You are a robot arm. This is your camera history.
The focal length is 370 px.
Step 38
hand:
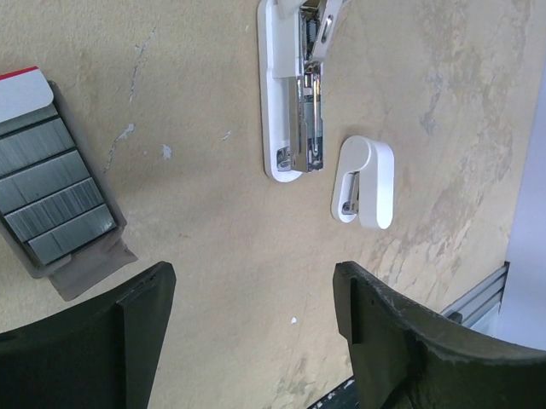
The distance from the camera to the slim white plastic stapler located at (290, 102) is 21 cm.
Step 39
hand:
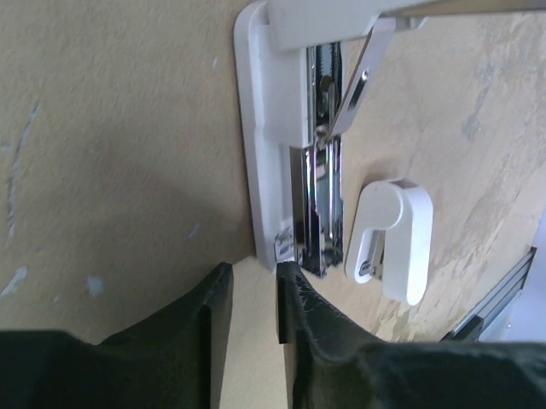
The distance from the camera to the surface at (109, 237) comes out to 11 cm.
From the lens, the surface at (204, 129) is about 12 cm away.
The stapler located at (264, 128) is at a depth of 13 cm.
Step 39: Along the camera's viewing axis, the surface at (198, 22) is 11 cm out.
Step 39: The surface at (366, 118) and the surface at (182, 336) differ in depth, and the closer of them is the surface at (182, 336).
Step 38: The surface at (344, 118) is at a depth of 27 cm.
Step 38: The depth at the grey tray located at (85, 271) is 16 cm.
